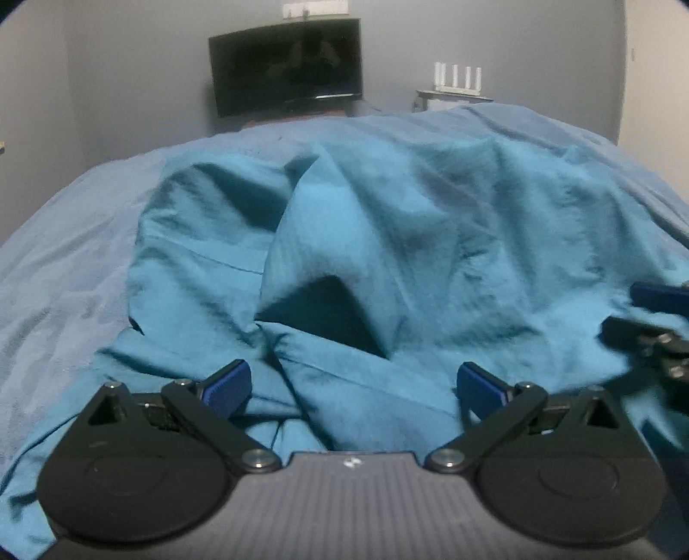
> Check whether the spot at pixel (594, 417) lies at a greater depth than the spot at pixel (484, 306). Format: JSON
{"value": false}
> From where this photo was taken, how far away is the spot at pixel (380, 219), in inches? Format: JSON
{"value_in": 9.8}
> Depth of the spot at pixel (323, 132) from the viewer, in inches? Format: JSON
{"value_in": 30.0}
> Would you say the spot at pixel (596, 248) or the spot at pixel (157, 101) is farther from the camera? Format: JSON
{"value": "spot at pixel (157, 101)"}
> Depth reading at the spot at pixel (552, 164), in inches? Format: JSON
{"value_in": 10.5}
